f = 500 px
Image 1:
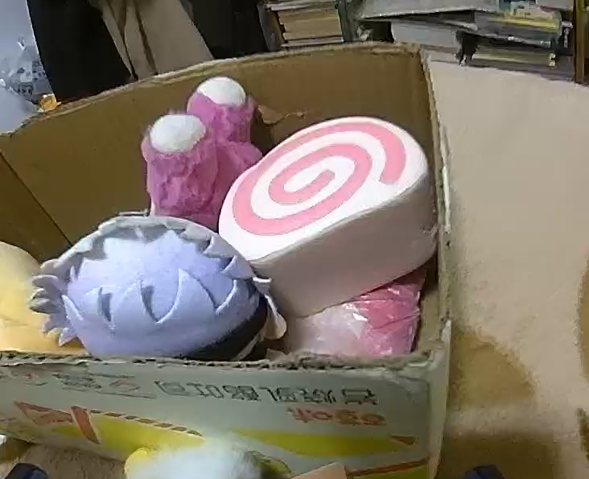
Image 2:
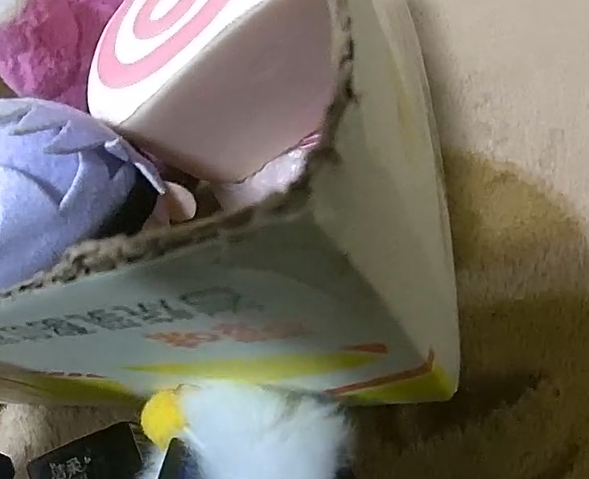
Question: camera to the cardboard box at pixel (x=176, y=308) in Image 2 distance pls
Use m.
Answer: About 0.059m.

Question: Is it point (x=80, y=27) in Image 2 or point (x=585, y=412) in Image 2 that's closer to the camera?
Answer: Point (x=585, y=412) in Image 2.

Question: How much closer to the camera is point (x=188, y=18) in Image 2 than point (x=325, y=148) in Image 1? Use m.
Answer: 0.075m.

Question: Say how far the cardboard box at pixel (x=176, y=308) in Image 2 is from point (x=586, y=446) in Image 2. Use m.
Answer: About 0.112m.

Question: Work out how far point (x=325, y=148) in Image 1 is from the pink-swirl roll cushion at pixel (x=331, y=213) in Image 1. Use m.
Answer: About 0.030m.

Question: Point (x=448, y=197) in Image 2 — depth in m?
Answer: About 0.158m.

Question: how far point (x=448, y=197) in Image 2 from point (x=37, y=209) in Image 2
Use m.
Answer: About 0.122m.

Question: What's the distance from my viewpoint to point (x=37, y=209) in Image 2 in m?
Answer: About 0.092m.

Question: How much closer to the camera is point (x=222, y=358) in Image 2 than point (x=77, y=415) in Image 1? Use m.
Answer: 0.079m.

